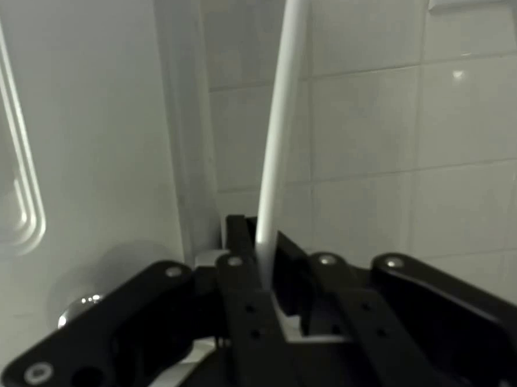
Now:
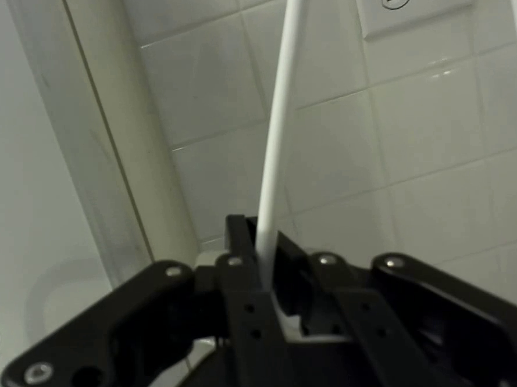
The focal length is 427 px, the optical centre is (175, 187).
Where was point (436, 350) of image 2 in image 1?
on the gripper
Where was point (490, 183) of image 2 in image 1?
[516, 186]
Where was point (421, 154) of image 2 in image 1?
[457, 144]
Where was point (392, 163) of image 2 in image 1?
[425, 148]
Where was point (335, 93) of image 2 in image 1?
[385, 64]
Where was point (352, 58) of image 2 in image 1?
[412, 30]
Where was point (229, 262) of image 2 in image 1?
on the gripper
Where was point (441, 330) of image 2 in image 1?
on the gripper
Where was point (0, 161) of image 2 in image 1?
[84, 30]
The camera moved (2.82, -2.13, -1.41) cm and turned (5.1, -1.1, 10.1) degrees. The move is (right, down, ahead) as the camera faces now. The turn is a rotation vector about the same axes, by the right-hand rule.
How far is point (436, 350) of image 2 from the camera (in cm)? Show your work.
Match in image 1: it moves with the camera, so can't triangulate
Depth by eye ≈ 10.6 cm
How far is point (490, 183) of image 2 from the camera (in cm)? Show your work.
Match in image 1: (516, 186)
Lens distortion: small
Corrected for the turn = (516, 186) rotated by (-5.1, 1.1, -10.1) degrees = (527, 163)
Shift in x = 527 - 490 = 37 px
Pixels from centre = 527 - 175 = 352 px
Depth = (focal length * move right - pixels from centre * move ahead) / shift = (427 * 2.82 - 352 * (-1.41)) / 37 = (1204.14 - (-496.32)) / 37 = 1700.46 / 37 = 46.0 cm
